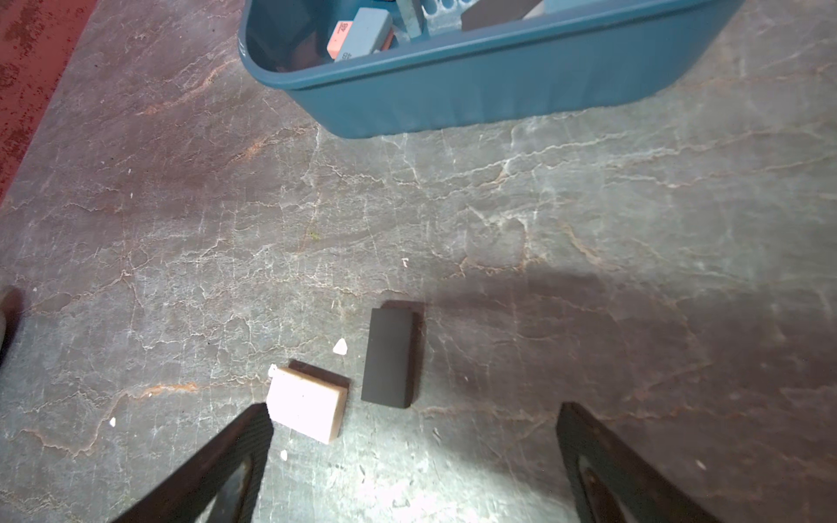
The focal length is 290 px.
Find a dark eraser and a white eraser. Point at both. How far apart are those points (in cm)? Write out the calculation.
Dark eraser: at (388, 371), depth ~ 14.9 cm
White eraser: at (306, 404), depth ~ 15.8 cm
Offset across the image ~ 4.9 cm
Depth offset = 15.8 - 14.9 = 0.9 cm
Distance = sqrt(offset across the image**2 + depth offset**2) = sqrt(4.9**2 + 0.9**2) = 5.0 cm
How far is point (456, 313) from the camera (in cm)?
15.4
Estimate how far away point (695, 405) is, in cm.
11.6
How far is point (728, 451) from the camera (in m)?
0.110
